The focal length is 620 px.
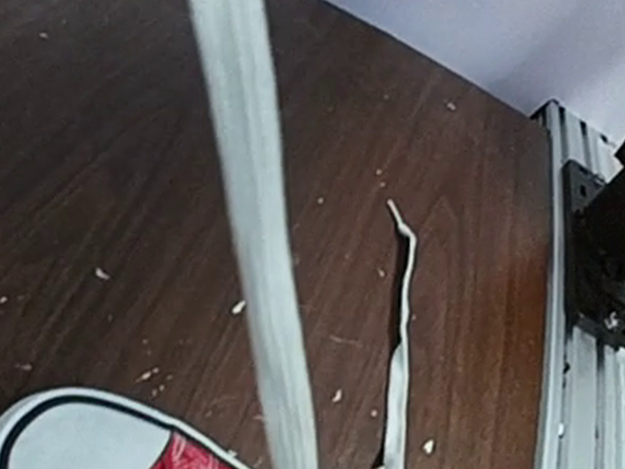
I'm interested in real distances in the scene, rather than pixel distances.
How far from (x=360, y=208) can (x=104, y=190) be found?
157mm

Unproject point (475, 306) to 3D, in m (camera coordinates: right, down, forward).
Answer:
(0.100, 0.044, 0.373)

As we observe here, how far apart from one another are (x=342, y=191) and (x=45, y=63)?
0.205 m

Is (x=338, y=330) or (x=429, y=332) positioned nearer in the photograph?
(x=338, y=330)

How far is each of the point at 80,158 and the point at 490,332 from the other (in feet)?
0.842

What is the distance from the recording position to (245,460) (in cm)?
25.2

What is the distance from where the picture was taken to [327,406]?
0.285 metres

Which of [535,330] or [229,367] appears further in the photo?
[535,330]

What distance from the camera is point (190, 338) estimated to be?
0.917 ft

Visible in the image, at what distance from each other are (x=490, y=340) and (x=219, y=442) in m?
0.181

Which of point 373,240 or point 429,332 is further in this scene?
point 373,240

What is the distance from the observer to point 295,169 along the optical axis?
38.5 centimetres

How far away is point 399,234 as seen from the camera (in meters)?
0.386

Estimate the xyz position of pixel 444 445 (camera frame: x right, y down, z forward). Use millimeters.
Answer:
(67, 105, 297)

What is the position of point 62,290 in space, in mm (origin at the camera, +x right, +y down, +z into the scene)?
(-114, 25, 267)

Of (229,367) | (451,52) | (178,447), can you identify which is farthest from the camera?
(451,52)

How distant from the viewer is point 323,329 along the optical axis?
314mm

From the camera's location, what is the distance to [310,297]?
1.065 ft

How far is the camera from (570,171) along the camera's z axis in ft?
1.704

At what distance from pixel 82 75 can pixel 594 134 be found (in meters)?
0.516

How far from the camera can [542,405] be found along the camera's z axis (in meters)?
0.343

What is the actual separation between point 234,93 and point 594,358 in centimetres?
38.8

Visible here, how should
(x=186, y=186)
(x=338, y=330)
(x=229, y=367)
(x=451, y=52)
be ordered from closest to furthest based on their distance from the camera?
(x=229, y=367)
(x=338, y=330)
(x=186, y=186)
(x=451, y=52)
